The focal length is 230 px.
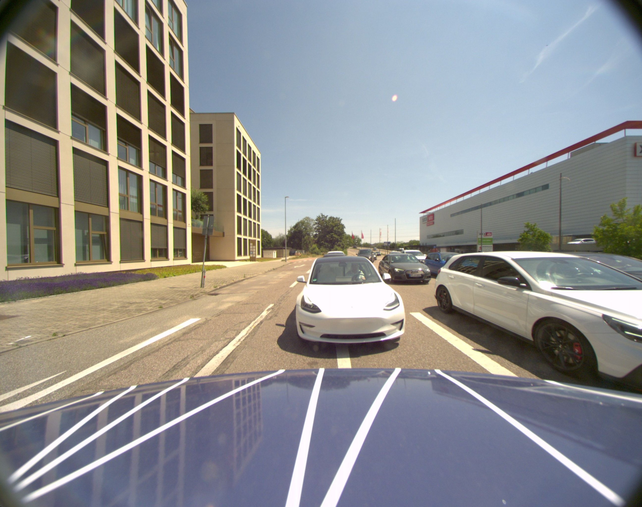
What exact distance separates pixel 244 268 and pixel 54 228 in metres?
13.1

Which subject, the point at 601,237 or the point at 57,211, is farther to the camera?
the point at 601,237

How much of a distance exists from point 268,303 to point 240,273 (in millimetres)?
12114

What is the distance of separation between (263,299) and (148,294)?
17.3 ft

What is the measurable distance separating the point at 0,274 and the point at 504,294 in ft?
58.3

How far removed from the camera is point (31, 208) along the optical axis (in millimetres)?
10865

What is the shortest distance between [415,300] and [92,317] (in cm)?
963

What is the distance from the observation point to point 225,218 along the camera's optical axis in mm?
35085

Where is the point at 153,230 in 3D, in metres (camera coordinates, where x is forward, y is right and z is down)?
(18.53, -13.84, -2.08)

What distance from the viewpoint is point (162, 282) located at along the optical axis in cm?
1279

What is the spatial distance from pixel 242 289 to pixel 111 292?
537cm

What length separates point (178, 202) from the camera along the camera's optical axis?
2301 cm

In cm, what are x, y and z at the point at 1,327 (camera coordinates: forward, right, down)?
(538, -767, 170)

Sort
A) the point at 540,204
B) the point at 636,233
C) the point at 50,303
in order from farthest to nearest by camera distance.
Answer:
the point at 540,204, the point at 636,233, the point at 50,303

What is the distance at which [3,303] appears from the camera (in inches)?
276

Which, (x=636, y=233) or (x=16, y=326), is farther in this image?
(x=636, y=233)

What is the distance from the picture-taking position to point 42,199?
11166 millimetres

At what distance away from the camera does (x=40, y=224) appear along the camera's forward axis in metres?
11.5

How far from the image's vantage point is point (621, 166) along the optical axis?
167ft

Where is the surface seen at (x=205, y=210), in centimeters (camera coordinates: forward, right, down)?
(3325, -1717, -670)

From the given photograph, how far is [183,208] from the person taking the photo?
888 inches

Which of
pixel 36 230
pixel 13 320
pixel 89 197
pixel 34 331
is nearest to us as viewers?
pixel 34 331

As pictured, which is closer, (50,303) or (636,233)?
(50,303)
